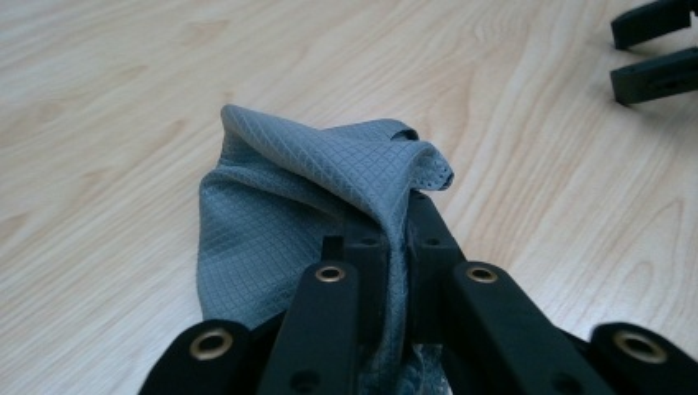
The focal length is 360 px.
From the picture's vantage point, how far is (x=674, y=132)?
21.4cm

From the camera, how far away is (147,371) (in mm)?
132

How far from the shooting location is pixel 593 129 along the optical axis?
21.3 centimetres

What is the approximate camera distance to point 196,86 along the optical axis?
0.710 feet

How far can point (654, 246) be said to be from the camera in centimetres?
17.1

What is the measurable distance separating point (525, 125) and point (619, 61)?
109mm

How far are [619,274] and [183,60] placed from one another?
0.887 feet

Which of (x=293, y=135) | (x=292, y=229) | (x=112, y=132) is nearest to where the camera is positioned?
(x=293, y=135)

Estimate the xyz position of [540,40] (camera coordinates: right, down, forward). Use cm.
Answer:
(14.1, -11.6, 26.0)

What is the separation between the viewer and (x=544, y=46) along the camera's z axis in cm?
25.6

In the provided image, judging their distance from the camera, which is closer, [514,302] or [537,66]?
[514,302]

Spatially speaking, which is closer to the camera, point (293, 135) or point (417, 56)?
point (293, 135)

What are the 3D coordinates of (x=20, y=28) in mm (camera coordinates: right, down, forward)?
(-220, -113, 239)

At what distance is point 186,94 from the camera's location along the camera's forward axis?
0.212 metres

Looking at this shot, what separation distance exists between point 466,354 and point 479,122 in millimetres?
174

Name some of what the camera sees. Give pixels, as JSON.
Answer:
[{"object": "grey quilted cloth", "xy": [297, 196]}]

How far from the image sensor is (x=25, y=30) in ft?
0.781

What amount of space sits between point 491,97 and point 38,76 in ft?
0.910
